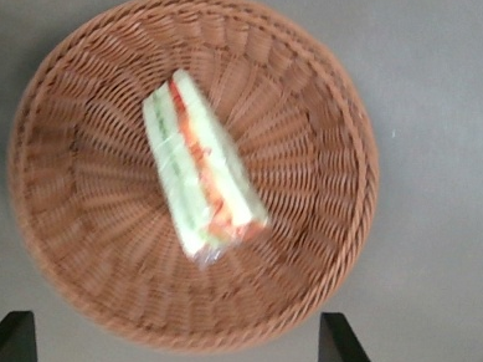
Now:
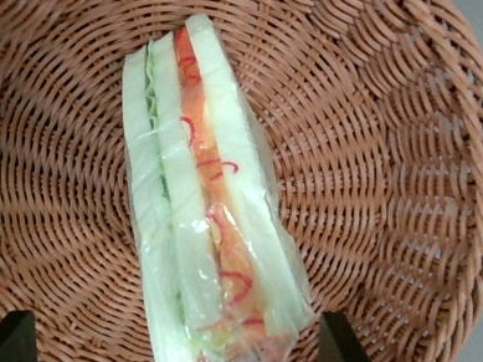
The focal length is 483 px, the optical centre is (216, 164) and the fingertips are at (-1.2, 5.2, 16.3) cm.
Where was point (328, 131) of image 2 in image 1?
[270, 120]
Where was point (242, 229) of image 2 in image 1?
[215, 180]
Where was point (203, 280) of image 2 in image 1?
[200, 208]
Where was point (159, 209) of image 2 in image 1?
[174, 179]
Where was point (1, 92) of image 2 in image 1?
[75, 134]
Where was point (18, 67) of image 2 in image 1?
[81, 118]
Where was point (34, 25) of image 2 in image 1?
[87, 92]
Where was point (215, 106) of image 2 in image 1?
[195, 121]
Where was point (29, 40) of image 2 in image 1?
[85, 101]
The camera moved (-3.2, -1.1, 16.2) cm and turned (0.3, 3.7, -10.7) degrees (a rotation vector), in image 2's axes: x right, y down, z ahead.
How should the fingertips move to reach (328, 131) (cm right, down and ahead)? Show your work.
In image 1: (270, 120)
Lens distortion: small
Corrected for the turn = (270, 120) rotated by (-0.3, -3.7, 10.7) degrees = (246, 131)
Parallax in x = 246 - 328 = -82 px
Pixels from centre = 246 - 216 = 30 px
Depth = (focal length * move right - pixels from centre * move ahead) / parallax = (483 * (-3.2) - 30 * 16.2) / (-82) = (-1545.6 - 486) / (-82) = -2031.6 / (-82) = 24.8 cm
Right of the camera = (x - centre x) * depth / focal length = (328 - 216) * 24.8 / 483 = 5.8 cm
Down from the camera = (y - centre y) * depth / focal length = (131 - 164) * 24.8 / 483 = -1.7 cm
Offset = (right, down, depth) - fingertips = (5.8, -1.7, 24.8) - (-1.2, 5.2, 16.3) = (7.0, -6.9, 8.5) cm
Is that point where the fingertips would close? no
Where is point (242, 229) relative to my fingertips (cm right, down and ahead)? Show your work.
In image 1: (215, 180)
Lens distortion: small
Corrected for the turn = (215, 180) rotated by (-0.3, -3.7, 10.7) degrees = (181, 179)
Parallax in x = 181 - 242 = -61 px
Pixels from centre = 181 - 216 = -35 px
Depth = (focal length * move right - pixels from centre * move ahead) / parallax = (483 * (-3.2) - (-35) * 16.2) / (-61) = (-1545.6 - (-567)) / (-61) = -978.6 / (-61) = 16.0 cm
Right of the camera = (x - centre x) * depth / focal length = (242 - 216) * 16.0 / 483 = 0.9 cm
Down from the camera = (y - centre y) * depth / focal length = (229 - 164) * 16.0 / 483 = 2.2 cm
Offset = (right, down, depth) - fingertips = (0.9, 2.2, 16.0) - (-1.2, 5.2, 16.3) = (2.1, -3.0, -0.3) cm
Is that point where the fingertips would close? no
